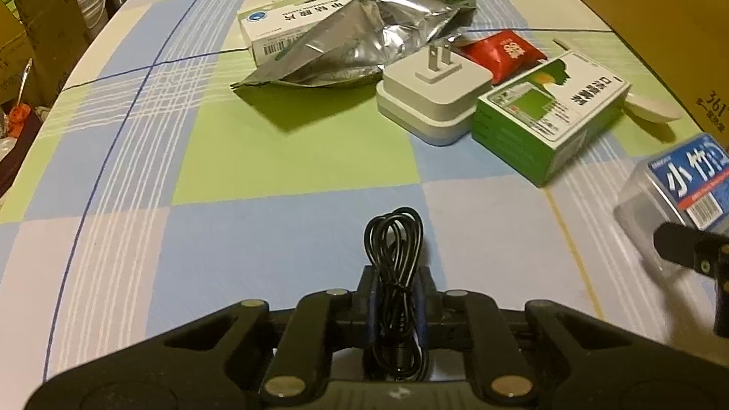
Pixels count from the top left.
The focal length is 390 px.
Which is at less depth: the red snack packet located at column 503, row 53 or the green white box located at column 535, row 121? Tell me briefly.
The green white box is closer to the camera.

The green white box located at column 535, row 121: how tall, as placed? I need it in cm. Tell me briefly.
I'd say 3.1 cm.

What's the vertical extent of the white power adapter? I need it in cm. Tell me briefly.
It's 3.7 cm tall.

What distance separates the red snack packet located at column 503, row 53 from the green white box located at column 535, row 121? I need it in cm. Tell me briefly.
About 9.8 cm.

